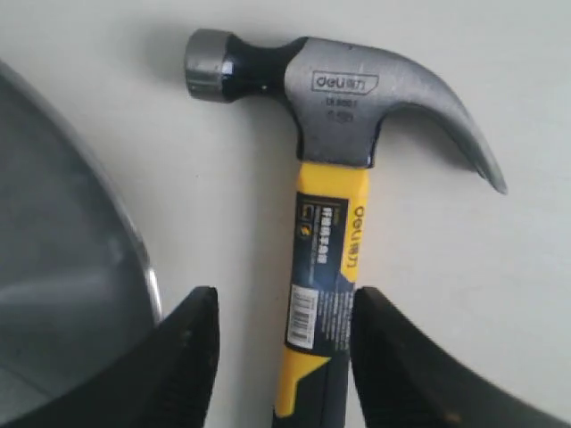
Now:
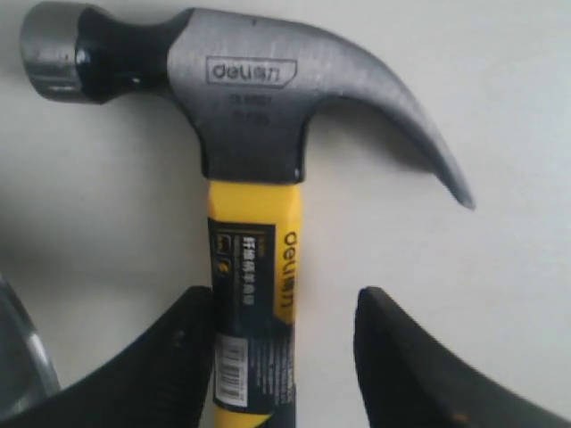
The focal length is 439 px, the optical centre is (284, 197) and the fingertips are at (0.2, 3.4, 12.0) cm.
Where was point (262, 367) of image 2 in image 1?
[327, 316]
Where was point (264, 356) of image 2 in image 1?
[330, 306]
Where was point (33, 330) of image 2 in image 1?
[151, 266]
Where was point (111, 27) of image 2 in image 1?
[248, 48]
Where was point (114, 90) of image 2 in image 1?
[243, 93]
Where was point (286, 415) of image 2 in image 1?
[342, 361]
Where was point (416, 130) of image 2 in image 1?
[462, 130]
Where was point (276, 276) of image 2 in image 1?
[345, 240]
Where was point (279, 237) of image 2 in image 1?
[351, 209]
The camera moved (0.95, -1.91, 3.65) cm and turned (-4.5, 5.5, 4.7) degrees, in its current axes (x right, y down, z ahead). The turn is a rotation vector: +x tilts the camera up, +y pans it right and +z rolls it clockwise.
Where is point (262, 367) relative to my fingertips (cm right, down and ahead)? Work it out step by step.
In image 1: (327, 316)
Lens distortion: small
Corrected for the turn = (327, 316) rotated by (4.5, -5.5, -4.7) degrees = (292, 277)
Shift in y = 277 − 367 = -90 px
Pixels from centre = 277 − 197 = 80 px
Depth = (focal length × move down − pixels from centre × move ahead) ÷ shift = (439 × (-1.91) − 80 × 3.65) ÷ (-90) = (-838.49 − 292) ÷ (-90) = -1130.49 ÷ (-90) = 12.6 cm
Right of the camera = (x − centre x) × depth ÷ focal length = (262 − 284) × 12.6 ÷ 439 = -0.6 cm
Down from the camera = (y − centre y) × depth ÷ focal length = (367 − 197) × 12.6 ÷ 439 = 4.9 cm
From the fingertips = (right, down, depth) − fingertips = (-0.6, 4.9, 12.6) − (0.2, 3.4, 12.0) = (-0.8, 1.5, 0.6) cm
Between the fingers? maybe
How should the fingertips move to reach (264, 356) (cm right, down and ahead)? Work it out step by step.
In image 1: (330, 306)
Lens distortion: small
Corrected for the turn = (330, 306) rotated by (4.5, -5.5, -4.7) degrees = (294, 267)
Shift in y = 267 − 356 = -89 px
Pixels from centre = 267 − 197 = 70 px
Depth = (focal length × move down − pixels from centre × move ahead) ÷ shift = (439 × (-1.91) − 70 × 3.65) ÷ (-89) = (-838.49 − 255.5) ÷ (-89) = -1093.99 ÷ (-89) = 12.3 cm
Right of the camera = (x − centre x) × depth ÷ focal length = (264 − 284) × 12.3 ÷ 439 = -0.6 cm
Down from the camera = (y − centre y) × depth ÷ focal length = (356 − 197) × 12.3 ÷ 439 = 4.5 cm
From the fingertips = (right, down, depth) − fingertips = (-0.6, 4.5, 12.3) − (0.2, 3.4, 12.0) = (-0.8, 1.1, 0.3) cm
Between the fingers? maybe
